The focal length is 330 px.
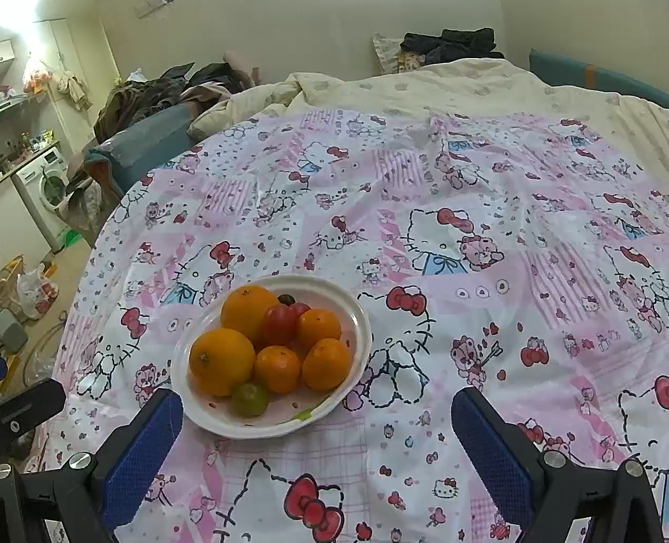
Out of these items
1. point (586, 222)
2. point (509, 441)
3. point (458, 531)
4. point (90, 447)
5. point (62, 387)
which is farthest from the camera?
point (586, 222)

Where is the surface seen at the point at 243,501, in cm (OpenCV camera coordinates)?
(-6.8, 17.6, 20.0)

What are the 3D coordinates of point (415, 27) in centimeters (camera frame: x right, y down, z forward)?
(41.7, -122.1, 127.2)

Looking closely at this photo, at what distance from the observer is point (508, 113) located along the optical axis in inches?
29.34

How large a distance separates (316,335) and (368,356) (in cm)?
5.2

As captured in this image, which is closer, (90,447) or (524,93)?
(90,447)

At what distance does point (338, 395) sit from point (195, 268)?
286 mm

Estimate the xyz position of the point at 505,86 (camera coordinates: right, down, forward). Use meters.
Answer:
(0.605, -0.661, 0.910)

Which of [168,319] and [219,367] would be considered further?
[168,319]

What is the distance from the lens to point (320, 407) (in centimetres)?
24.1

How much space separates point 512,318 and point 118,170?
65.5cm

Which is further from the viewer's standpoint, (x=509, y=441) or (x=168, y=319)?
(x=168, y=319)

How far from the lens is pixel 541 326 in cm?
26.5

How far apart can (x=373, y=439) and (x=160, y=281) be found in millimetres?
351

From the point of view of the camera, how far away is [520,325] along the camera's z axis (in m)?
0.274

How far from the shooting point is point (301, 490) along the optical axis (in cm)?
20.4

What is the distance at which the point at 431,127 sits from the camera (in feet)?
1.860

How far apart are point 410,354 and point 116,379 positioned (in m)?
0.311

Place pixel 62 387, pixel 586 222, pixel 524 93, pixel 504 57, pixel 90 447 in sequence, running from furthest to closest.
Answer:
pixel 504 57 > pixel 524 93 > pixel 586 222 > pixel 90 447 > pixel 62 387

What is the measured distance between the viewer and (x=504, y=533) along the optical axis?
0.142 meters

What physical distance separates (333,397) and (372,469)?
0.212 feet

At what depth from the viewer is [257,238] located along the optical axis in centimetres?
44.9

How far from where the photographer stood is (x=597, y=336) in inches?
9.10
